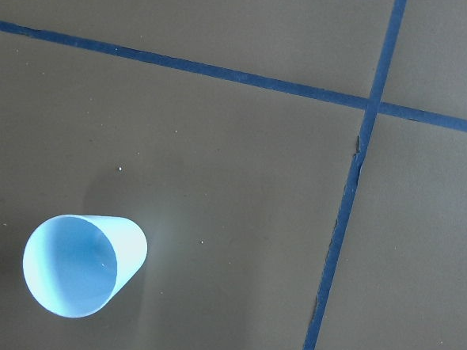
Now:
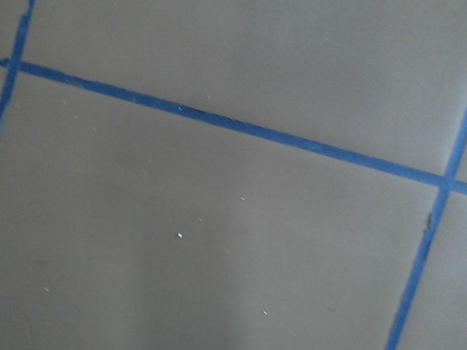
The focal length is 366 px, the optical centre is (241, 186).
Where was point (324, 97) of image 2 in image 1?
[248, 29]
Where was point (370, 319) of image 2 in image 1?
[303, 245]
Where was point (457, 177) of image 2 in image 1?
[382, 99]
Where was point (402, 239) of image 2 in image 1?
[331, 163]
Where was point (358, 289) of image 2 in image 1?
[290, 215]
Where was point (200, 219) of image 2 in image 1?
[138, 152]
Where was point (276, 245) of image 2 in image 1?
[209, 174]
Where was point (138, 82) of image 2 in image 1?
[80, 28]
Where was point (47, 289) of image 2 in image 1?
[4, 223]
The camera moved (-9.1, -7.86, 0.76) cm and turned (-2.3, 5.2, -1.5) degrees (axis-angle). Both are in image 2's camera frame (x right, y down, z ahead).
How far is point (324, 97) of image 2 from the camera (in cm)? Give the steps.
Match in image 1: (248, 29)
Lens distortion: small
With the camera's turn undone = (248, 29) rotated by (2.3, -5.2, 1.5) degrees = (219, 11)
Shift in x = 219 - 324 = -105 px
Pixels from centre = 219 - 241 = -22 px
Depth = (focal length * move right - pixels from centre * move ahead) / shift = (366 * (-9.1) - (-22) * 0.76) / (-105) = (-3330.6 - (-16.72)) / (-105) = -3313.88 / (-105) = 31.6 cm
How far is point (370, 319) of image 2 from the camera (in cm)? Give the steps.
Match in image 1: (303, 245)
Lens distortion: small
With the camera's turn undone = (303, 245) rotated by (2.3, -5.2, 1.5) degrees = (268, 231)
Shift in x = 268 - 370 = -102 px
Pixels from centre = 268 - 241 = 27 px
Depth = (focal length * move right - pixels from centre * move ahead) / shift = (366 * (-9.1) - 27 * 0.76) / (-102) = (-3330.6 - 20.52) / (-102) = -3351.12 / (-102) = 32.9 cm
